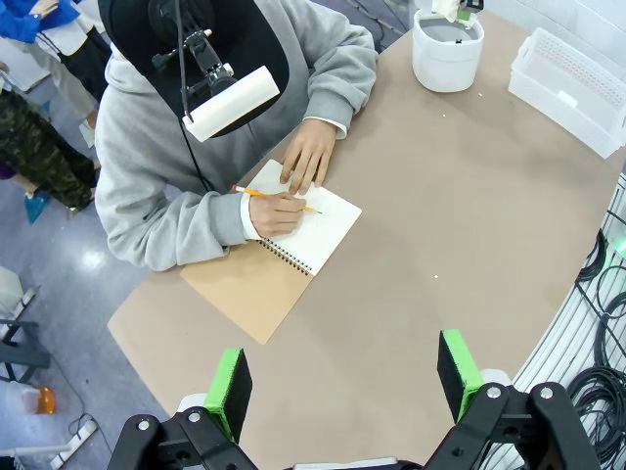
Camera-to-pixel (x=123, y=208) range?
575 millimetres

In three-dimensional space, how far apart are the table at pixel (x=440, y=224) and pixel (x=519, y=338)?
234 millimetres

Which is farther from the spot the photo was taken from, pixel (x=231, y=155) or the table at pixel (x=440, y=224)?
pixel (x=231, y=155)

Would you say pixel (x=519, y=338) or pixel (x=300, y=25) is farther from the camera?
pixel (x=300, y=25)

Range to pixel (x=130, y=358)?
582 millimetres

